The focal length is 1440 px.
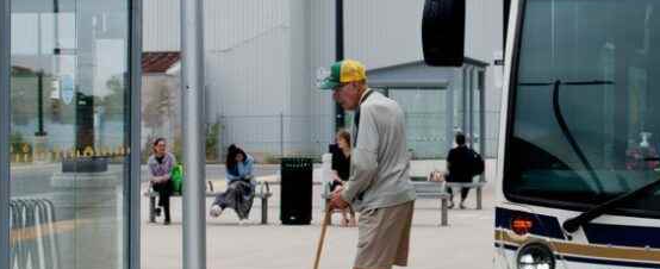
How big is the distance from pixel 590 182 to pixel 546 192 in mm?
202

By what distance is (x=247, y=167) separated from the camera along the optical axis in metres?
20.6

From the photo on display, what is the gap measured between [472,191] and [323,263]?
14.8m

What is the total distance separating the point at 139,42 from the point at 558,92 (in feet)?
17.0

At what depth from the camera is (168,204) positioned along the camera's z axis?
67.7 ft

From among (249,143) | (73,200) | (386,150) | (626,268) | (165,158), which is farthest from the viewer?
(249,143)

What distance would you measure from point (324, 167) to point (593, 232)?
18.0 meters

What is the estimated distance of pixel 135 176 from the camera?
35.4 feet

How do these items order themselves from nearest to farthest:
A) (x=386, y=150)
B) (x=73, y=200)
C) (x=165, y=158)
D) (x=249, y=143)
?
(x=386, y=150), (x=73, y=200), (x=165, y=158), (x=249, y=143)

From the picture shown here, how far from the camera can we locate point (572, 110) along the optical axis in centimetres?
619

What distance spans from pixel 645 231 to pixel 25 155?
15.0 ft

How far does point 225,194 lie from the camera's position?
817 inches

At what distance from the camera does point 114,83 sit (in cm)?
1061

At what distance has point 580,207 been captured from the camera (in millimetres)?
6016

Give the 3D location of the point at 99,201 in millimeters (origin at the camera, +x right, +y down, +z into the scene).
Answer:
(-1620, 473, 10299)

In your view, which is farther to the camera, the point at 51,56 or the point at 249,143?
the point at 249,143

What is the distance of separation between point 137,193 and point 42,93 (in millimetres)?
1623

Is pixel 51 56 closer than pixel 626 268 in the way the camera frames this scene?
No

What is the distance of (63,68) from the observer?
9.74m

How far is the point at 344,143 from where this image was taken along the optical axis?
766 inches

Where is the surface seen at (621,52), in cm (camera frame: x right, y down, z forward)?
(126, -35, 615)

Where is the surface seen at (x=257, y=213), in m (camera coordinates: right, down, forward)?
(-1.15, 1.27, 23.25)
